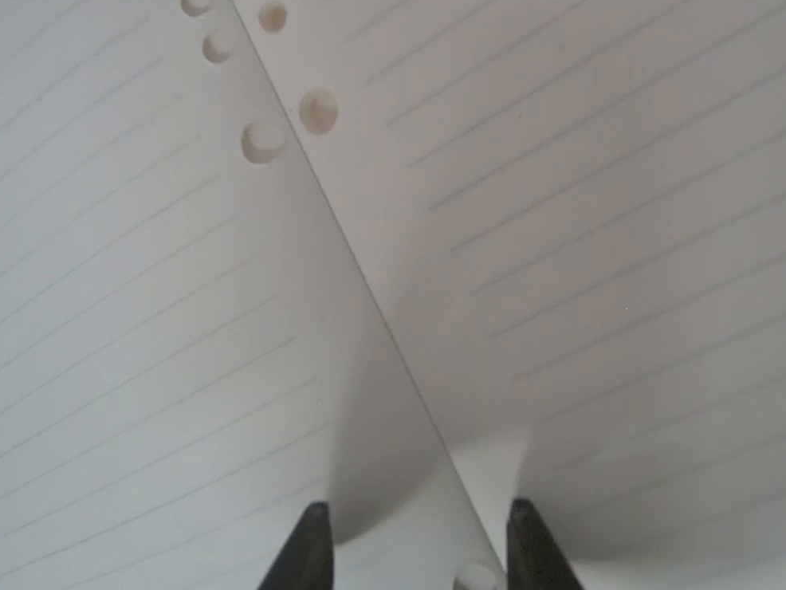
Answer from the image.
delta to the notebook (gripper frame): Right: 29 mm / up: 60 mm / forward: 29 mm.
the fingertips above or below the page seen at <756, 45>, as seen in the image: Below.
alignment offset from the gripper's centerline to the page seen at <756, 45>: Right: 52 mm / up: 75 mm.
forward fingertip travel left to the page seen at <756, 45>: 28 mm.
